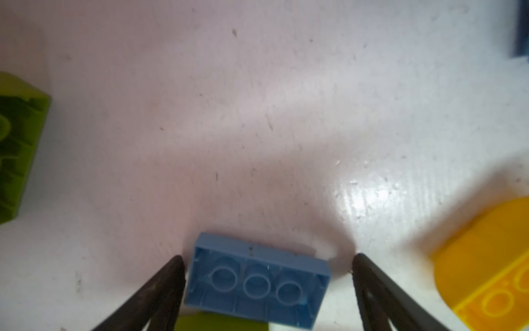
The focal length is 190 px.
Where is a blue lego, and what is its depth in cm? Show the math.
Location: (248, 280)
Opposite edges: (190, 268), (323, 297)
Size in the image = √((323 − 190)² + (297 − 268)²) = 136 px
True size ≈ 6.5 cm
Distance = focal length × true size / size in the image = 190 × 6.5 / 136 = 9.1 cm
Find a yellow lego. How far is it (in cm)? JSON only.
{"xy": [482, 261], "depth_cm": 8.0}
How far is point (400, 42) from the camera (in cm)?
7.5
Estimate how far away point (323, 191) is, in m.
0.091
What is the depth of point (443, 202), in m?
0.092
